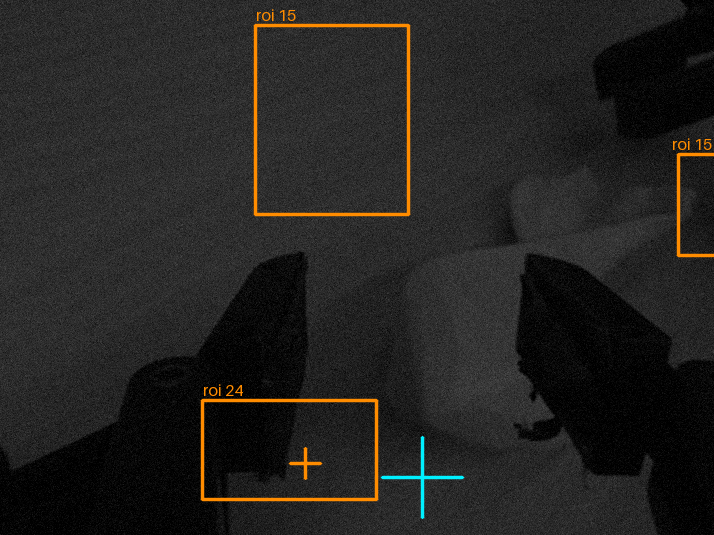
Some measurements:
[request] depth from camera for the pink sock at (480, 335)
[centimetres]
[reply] 17 centimetres
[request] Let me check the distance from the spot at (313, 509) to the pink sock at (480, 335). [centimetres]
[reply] 8 centimetres
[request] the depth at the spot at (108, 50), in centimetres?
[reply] 17 centimetres
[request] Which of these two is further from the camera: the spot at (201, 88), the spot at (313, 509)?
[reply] the spot at (201, 88)
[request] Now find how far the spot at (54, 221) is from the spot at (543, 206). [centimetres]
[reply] 18 centimetres
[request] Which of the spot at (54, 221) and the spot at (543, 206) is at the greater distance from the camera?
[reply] the spot at (543, 206)
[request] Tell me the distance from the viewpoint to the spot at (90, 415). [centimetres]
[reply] 13 centimetres
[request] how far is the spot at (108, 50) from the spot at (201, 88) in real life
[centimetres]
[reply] 3 centimetres
